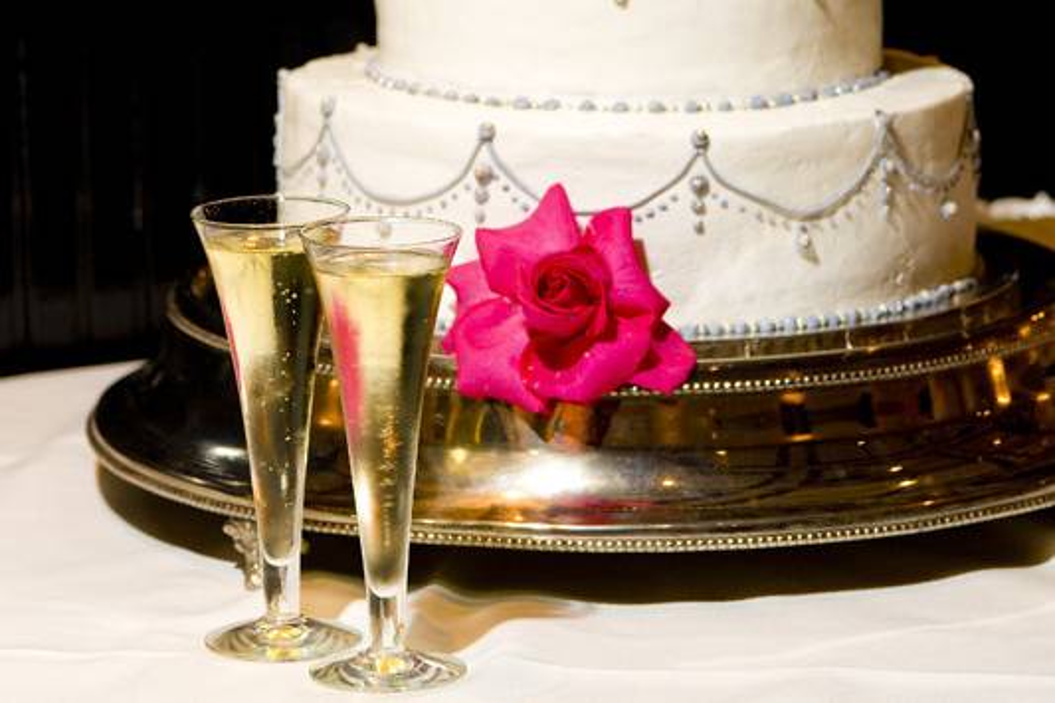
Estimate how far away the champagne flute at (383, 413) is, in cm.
317.6
